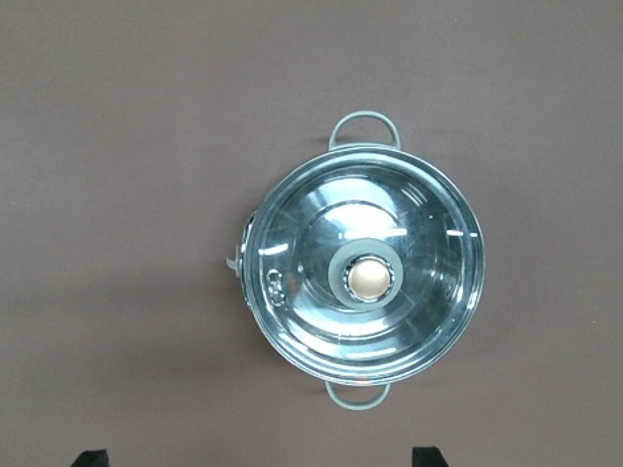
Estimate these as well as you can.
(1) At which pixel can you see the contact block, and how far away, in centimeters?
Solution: Not in the image
